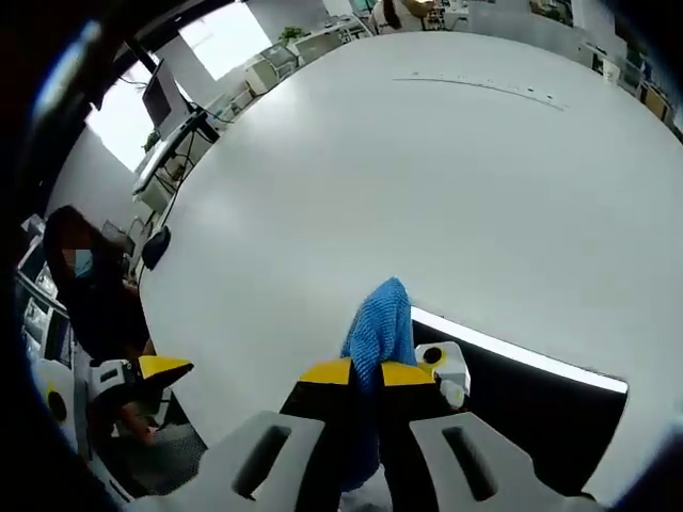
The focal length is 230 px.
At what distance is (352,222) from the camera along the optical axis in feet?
0.618

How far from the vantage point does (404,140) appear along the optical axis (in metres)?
0.216

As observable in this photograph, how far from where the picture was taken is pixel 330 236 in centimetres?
19.0

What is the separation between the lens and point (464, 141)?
0.624ft

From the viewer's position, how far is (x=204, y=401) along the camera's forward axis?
16.0 centimetres

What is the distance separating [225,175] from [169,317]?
0.256 m

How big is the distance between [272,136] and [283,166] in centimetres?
12.6

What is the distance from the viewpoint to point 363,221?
185 mm

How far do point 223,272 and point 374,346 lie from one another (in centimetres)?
19.7

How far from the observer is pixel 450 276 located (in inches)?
5.57

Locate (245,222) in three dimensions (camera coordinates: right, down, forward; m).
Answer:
(-0.126, -0.044, 0.243)

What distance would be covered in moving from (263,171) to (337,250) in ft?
0.634

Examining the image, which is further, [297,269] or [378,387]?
[297,269]

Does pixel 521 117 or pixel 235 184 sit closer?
pixel 521 117

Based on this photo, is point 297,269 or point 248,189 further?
point 248,189

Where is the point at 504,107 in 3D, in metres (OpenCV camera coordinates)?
(0.205, -0.206, 0.198)

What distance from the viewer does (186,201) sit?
14.82 inches

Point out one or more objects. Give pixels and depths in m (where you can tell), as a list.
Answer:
- table (427, 171): 0.187 m
- mirror (534, 395)
- seated person (91, 293)
- cleaning cloth (382, 320): 0.108 m
